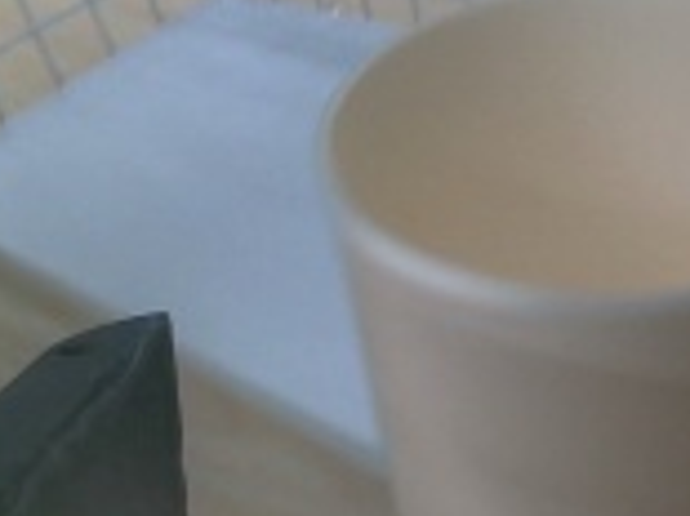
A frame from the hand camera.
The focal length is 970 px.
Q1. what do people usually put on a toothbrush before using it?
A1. toothpaste

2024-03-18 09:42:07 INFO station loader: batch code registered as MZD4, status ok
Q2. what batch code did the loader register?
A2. the batch code was MZD4.

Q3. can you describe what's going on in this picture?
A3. it's a blurry close-up with a big round-rimmed container on the right and a flat, light-coloured sheet-like thing behind it. a dark gripper finger pokes in at the lower left, and there's a bit of a grid pattern along the top.

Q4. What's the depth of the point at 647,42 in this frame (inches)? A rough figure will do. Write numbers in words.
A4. six inches

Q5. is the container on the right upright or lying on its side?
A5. it's standing upright with its open top facing up.

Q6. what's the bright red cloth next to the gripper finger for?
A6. it's not red, it's pale blue

